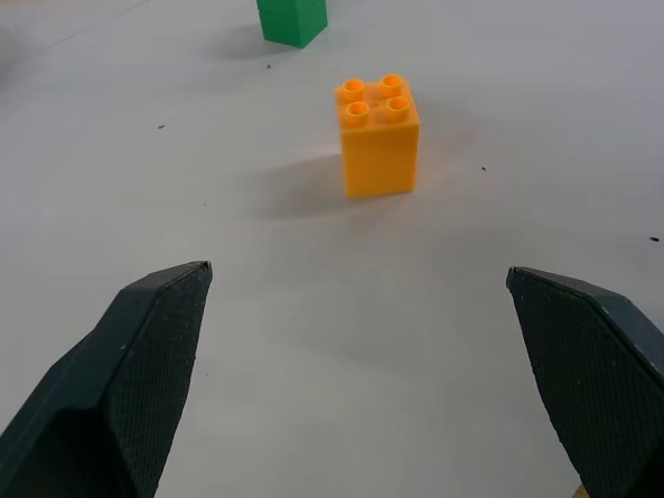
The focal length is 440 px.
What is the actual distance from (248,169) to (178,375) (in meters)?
0.17

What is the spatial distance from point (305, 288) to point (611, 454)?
12.6cm

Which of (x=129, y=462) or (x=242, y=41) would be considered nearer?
(x=129, y=462)

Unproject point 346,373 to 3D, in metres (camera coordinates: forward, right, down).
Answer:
(0.150, 0.005, 0.043)

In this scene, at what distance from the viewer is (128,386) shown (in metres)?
0.06

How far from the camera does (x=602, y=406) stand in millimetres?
68

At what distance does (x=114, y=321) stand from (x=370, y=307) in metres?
0.11

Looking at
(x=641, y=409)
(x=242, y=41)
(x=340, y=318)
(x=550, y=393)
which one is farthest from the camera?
(x=242, y=41)

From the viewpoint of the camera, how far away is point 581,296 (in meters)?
0.07

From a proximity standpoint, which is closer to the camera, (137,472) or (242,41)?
(137,472)

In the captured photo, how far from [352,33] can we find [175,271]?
0.859ft

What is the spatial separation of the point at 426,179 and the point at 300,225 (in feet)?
0.21

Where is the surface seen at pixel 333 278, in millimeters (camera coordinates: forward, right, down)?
(181, 0, 12)

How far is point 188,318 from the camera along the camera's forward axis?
0.284 feet

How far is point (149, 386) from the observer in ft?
0.22

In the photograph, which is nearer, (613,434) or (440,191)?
(613,434)

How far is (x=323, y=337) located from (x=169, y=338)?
91mm

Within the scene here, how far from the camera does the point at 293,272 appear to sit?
0.19m

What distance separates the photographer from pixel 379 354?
0.15 metres

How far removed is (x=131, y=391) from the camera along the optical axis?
0.206 ft

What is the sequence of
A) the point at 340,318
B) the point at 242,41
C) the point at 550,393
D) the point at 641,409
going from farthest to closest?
1. the point at 242,41
2. the point at 340,318
3. the point at 550,393
4. the point at 641,409

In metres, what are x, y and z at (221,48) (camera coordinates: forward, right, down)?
(0.315, -0.079, -0.144)

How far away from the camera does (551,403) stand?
0.269ft
